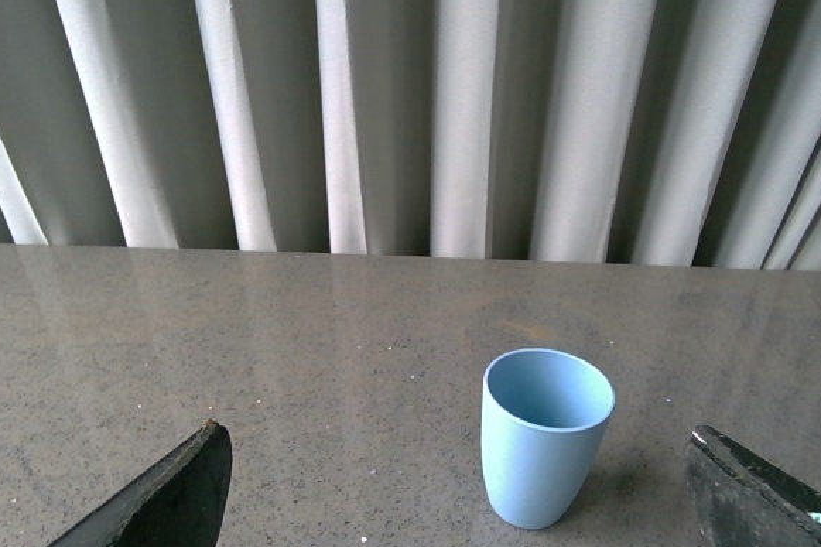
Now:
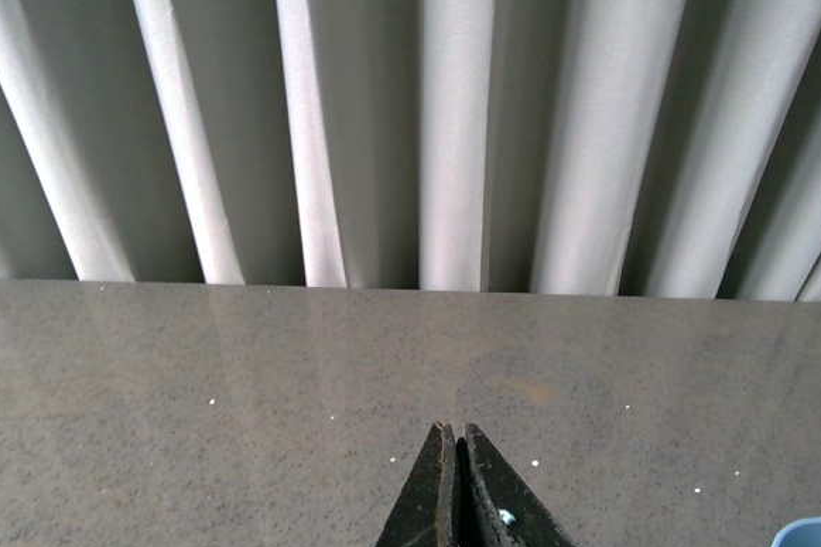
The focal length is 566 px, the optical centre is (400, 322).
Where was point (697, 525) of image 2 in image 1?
[666, 423]
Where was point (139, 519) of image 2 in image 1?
[202, 414]
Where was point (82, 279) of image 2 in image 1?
[132, 246]
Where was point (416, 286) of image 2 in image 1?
[427, 252]
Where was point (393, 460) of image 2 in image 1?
[413, 377]
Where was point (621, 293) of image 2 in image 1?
[608, 259]
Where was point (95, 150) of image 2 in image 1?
[153, 127]
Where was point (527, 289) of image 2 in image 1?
[526, 258]
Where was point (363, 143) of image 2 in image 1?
[385, 122]
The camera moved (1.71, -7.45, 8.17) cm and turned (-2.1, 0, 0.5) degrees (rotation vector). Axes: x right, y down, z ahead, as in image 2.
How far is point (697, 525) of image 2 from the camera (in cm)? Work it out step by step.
In image 1: (666, 423)
Lens distortion: small
Without the rotation = (666, 423) rotated by (2.1, 0, -0.5) degrees = (665, 399)
Parallax in y = 399 − 525 = -126 px
Pixels from centre = 399 − 322 = 77 px
Depth = (focal length × move down − pixels from centre × move ahead) / parallax = (566 × (-7.45) − 77 × 8.17) / (-126) = (-4216.7 − 629.09) / (-126) = -4845.79 / (-126) = 38.5 cm
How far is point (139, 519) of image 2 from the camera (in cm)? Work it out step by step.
In image 1: (202, 414)
Lens distortion: small
Without the rotation = (202, 414) rotated by (2.1, 0, -0.5) degrees = (204, 395)
Parallax in y = 395 − 519 = -124 px
Pixels from centre = 395 − 322 = 73 px
Depth = (focal length × move down − pixels from centre × move ahead) / parallax = (566 × (-7.45) − 73 × 8.17) / (-124) = (-4216.7 − 596.41) / (-124) = -4813.11 / (-124) = 38.8 cm
